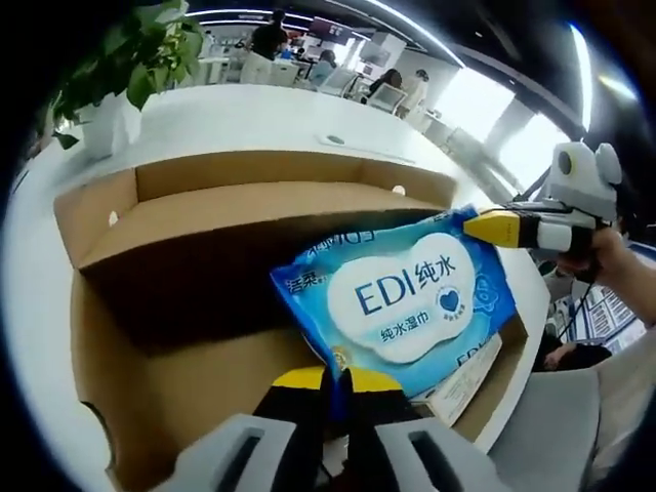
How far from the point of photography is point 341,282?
0.129m

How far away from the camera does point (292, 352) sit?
0.154 metres

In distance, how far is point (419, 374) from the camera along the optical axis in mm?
116

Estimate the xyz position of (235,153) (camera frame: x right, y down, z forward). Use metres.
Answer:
(-0.112, -0.125, 0.190)

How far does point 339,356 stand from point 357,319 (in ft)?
0.078

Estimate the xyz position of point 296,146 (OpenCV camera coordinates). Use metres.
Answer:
(-0.075, -0.220, 0.340)

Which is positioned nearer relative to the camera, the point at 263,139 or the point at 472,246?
the point at 472,246

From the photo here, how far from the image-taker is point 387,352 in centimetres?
11.9

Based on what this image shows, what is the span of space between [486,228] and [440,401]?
126 millimetres

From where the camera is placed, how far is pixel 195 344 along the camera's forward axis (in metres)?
0.126

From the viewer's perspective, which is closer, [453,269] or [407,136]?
[453,269]

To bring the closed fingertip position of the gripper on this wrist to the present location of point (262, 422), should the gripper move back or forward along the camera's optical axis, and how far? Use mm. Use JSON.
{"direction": "back", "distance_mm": 72}

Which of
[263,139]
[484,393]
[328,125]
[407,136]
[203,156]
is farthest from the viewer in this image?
[407,136]

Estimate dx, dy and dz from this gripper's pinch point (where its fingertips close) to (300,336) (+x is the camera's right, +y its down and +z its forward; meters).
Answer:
(-0.027, 0.004, 0.038)

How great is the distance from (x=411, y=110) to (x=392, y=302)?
3.790 m

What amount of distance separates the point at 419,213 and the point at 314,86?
2.647 m

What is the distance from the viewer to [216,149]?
0.864 ft

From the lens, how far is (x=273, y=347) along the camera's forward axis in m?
0.150

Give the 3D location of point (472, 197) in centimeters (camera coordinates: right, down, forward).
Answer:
(43.5, -23.1, 57.9)

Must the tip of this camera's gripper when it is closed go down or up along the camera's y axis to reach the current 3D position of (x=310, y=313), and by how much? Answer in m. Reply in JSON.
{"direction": "up", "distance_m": 0.025}

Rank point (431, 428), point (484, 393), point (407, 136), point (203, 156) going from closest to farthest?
point (431, 428) → point (484, 393) → point (203, 156) → point (407, 136)

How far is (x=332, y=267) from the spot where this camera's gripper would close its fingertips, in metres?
0.052

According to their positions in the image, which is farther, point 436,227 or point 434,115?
point 434,115

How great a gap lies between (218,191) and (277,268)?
0.116m

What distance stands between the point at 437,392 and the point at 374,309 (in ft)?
0.224

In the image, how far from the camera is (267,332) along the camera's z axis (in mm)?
154

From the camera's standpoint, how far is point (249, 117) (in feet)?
1.199
